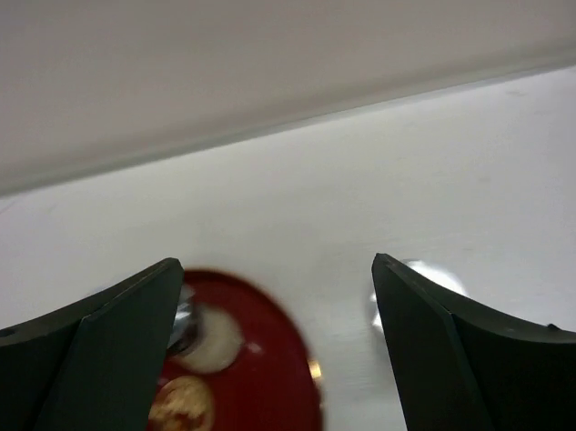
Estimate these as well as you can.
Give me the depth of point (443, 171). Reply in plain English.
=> From where the picture was taken, point (443, 171) is about 42.4cm away.
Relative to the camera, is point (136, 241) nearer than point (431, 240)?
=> no
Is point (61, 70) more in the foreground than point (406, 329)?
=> no
